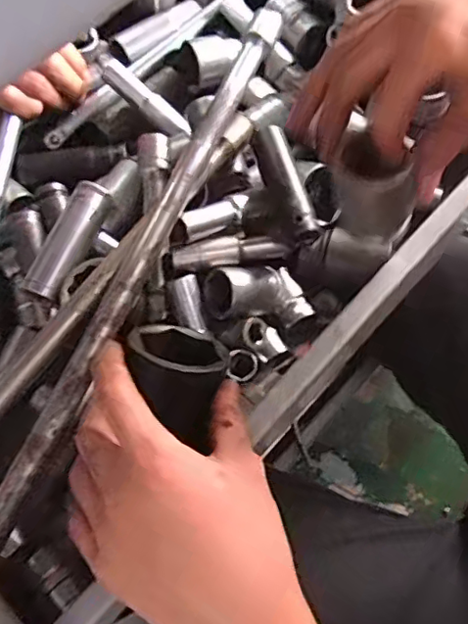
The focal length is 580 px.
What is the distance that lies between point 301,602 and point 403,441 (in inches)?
21.89

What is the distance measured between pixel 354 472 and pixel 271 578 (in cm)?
53.9

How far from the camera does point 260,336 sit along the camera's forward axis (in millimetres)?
350

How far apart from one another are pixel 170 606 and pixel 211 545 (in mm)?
32

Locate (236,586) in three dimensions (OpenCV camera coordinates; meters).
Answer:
(0.001, 0.106, 0.225)

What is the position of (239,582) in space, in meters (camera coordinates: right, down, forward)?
(0.002, 0.104, 0.226)

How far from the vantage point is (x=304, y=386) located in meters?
0.315

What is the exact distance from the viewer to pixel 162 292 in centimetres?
35.5

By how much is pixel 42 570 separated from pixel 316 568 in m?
0.187

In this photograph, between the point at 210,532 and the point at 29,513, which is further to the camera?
the point at 29,513

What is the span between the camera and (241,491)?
0.817ft

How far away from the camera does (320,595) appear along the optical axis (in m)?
0.393

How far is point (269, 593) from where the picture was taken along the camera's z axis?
228mm

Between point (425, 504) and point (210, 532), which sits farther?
point (425, 504)

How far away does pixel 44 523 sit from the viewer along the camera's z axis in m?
0.336

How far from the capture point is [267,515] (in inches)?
9.96

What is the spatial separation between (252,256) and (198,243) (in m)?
0.034

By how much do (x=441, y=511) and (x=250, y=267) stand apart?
509mm

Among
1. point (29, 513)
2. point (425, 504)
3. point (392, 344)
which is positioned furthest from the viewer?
point (425, 504)

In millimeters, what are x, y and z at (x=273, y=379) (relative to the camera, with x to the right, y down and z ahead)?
(24, 40, 341)

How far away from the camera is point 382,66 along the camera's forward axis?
0.262 meters

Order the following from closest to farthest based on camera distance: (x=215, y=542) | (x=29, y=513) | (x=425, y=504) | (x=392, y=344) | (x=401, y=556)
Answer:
(x=215, y=542) < (x=29, y=513) < (x=401, y=556) < (x=392, y=344) < (x=425, y=504)

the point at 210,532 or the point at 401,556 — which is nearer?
the point at 210,532
